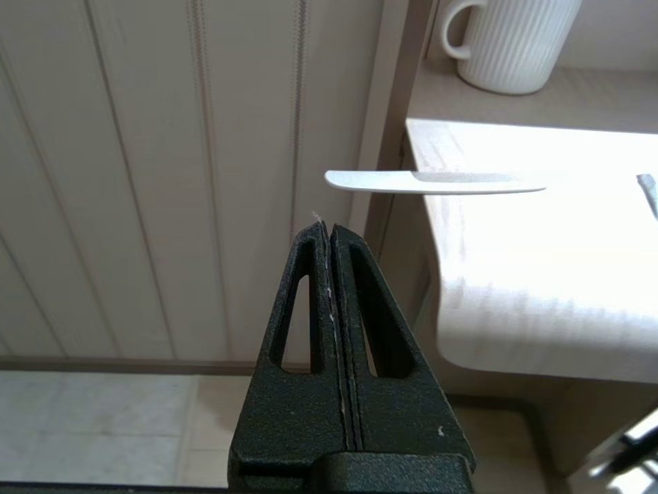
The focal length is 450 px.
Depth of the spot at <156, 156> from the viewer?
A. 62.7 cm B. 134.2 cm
A

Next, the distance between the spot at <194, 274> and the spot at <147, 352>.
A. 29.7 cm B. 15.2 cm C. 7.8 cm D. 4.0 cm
A

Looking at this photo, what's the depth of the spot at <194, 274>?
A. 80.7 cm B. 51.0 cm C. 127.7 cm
A

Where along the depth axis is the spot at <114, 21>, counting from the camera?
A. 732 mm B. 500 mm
B

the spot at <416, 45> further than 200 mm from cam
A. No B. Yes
B

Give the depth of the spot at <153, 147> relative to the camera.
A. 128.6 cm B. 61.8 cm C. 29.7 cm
B

